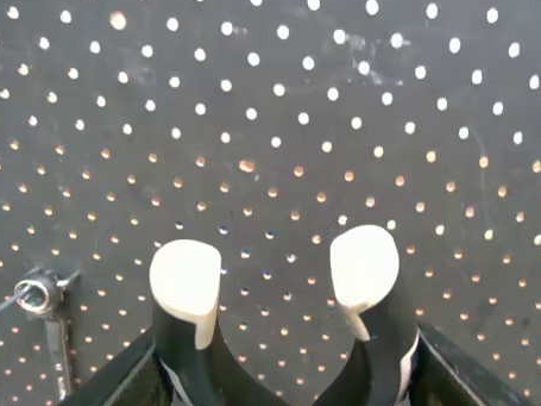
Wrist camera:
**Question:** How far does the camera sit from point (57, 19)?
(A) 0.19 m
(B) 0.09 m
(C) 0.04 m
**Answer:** A

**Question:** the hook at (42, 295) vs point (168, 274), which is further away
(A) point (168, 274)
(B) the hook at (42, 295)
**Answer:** B

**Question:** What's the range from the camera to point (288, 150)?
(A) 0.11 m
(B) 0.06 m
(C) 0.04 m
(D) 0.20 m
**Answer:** D

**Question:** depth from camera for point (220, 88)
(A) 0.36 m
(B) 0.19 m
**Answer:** B

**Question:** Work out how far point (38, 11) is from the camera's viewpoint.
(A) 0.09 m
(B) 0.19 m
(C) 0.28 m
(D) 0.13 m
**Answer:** B

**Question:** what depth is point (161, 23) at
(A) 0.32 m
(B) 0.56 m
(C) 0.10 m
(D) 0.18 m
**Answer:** D

